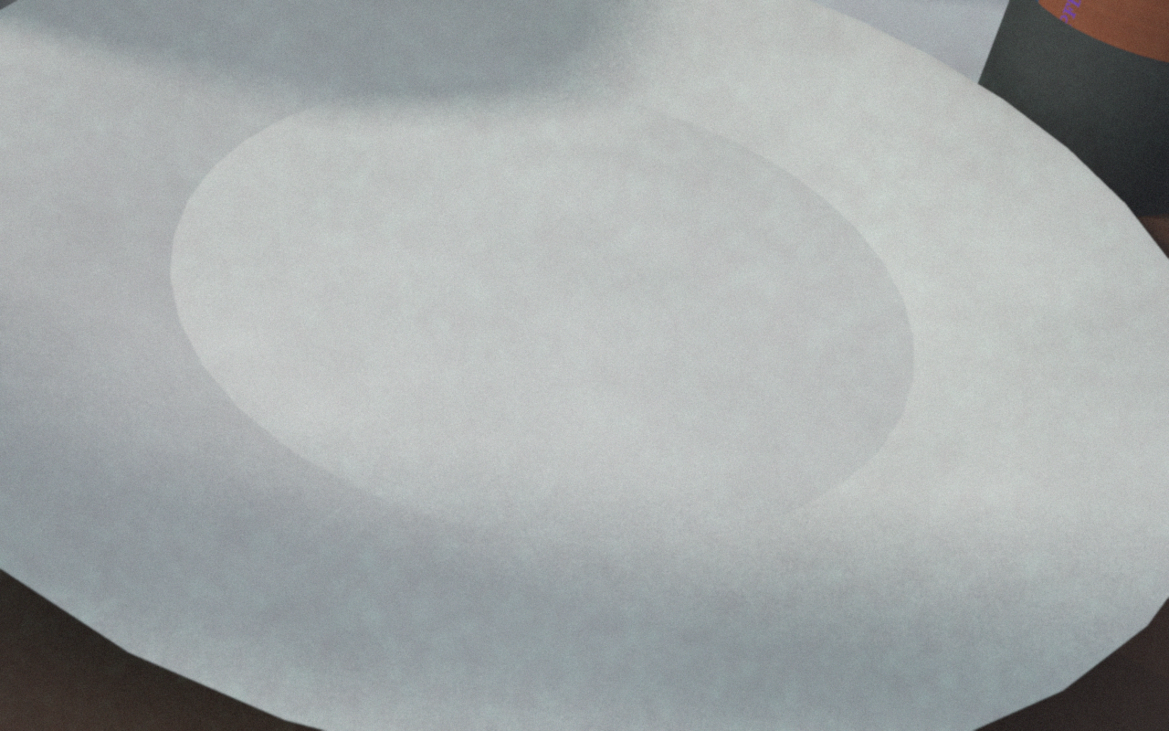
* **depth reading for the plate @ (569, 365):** 0.260 meters
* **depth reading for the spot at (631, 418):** 0.252 meters
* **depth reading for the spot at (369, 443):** 0.236 meters
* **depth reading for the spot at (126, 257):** 0.259 meters
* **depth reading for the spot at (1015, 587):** 0.220 meters
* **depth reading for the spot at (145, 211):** 0.271 meters
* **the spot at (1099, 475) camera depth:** 0.245 meters
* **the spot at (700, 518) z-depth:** 0.236 meters
